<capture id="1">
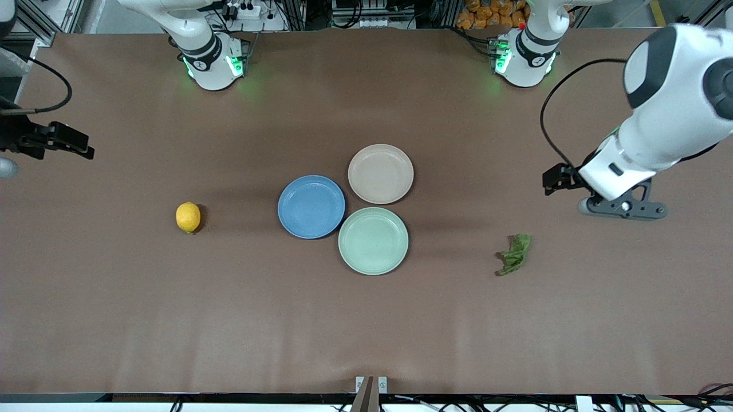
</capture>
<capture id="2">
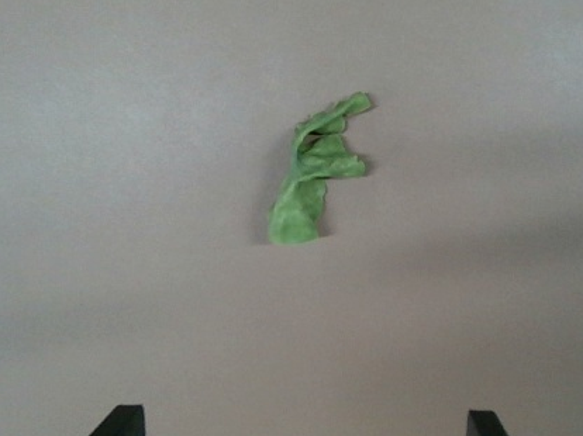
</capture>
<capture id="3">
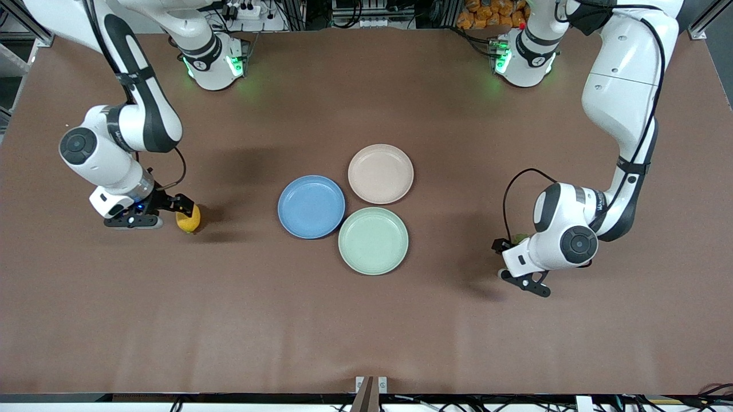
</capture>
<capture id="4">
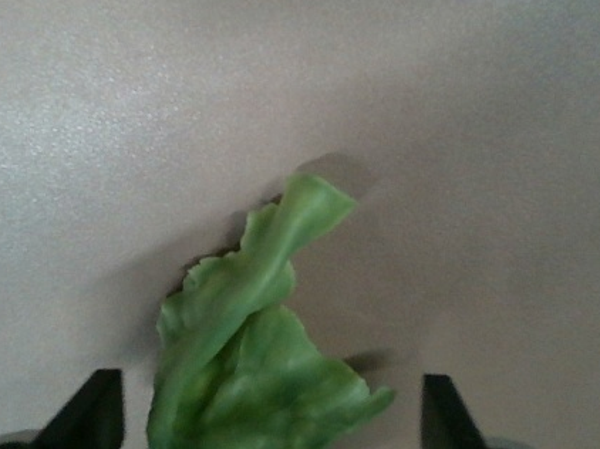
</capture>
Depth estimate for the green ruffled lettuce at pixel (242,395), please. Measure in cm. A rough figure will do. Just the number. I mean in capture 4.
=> 14
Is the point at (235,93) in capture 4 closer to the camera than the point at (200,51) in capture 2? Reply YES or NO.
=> YES.
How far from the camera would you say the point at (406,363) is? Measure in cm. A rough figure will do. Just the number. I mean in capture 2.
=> 50
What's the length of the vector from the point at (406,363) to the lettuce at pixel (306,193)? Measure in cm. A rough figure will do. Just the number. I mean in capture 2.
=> 19
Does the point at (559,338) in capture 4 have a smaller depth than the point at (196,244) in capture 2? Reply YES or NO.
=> YES.
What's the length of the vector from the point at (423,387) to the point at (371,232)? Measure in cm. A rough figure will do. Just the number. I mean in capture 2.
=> 16
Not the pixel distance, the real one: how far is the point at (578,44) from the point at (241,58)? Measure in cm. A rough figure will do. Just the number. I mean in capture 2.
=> 28
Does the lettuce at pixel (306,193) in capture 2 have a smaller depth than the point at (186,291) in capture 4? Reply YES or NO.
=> NO.
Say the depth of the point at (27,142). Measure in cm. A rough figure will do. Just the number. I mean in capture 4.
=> 15
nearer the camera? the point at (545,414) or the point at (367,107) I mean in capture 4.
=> point at (367,107)
